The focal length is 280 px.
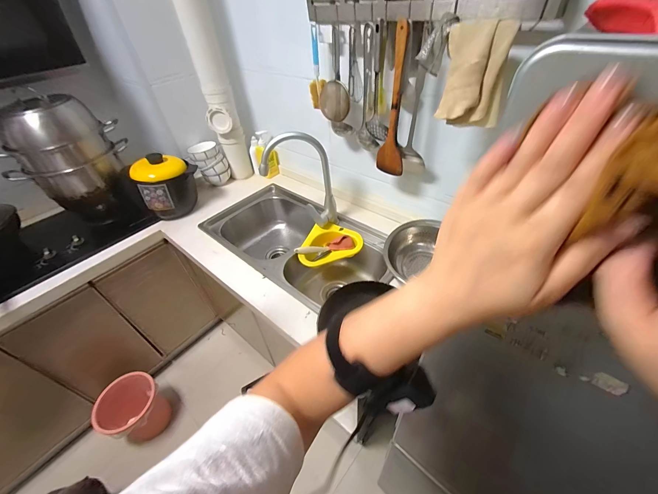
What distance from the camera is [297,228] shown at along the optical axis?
4.387 feet

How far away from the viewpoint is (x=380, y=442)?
45.13 inches

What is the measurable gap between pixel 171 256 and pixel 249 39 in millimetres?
937

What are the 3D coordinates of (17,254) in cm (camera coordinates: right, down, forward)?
(-115.2, 2.9, 103.8)

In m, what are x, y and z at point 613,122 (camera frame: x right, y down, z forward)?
(0.142, -0.062, 0.140)

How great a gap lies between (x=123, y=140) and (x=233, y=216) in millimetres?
507

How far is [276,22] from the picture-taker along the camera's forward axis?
1.13 metres

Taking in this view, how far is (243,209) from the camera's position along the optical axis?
121.9 centimetres

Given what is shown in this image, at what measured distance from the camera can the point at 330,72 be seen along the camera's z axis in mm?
873

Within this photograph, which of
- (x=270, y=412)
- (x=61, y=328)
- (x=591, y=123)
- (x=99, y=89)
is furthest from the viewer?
(x=99, y=89)

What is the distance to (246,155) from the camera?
4.313 feet

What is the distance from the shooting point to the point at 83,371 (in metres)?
1.23

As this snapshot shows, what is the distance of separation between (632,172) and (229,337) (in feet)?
5.78

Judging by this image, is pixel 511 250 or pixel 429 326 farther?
pixel 429 326

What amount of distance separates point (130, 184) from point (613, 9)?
1.45 metres

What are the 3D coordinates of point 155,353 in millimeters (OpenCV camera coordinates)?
(-892, 546, 1439)

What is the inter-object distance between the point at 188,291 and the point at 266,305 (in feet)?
2.57

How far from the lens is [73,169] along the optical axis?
0.99 meters

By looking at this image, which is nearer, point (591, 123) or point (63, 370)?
point (591, 123)

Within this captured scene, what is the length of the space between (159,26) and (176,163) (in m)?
0.51

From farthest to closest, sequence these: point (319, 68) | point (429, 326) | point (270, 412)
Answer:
point (319, 68) → point (270, 412) → point (429, 326)

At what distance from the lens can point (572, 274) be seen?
0.16 m

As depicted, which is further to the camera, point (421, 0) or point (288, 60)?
point (288, 60)
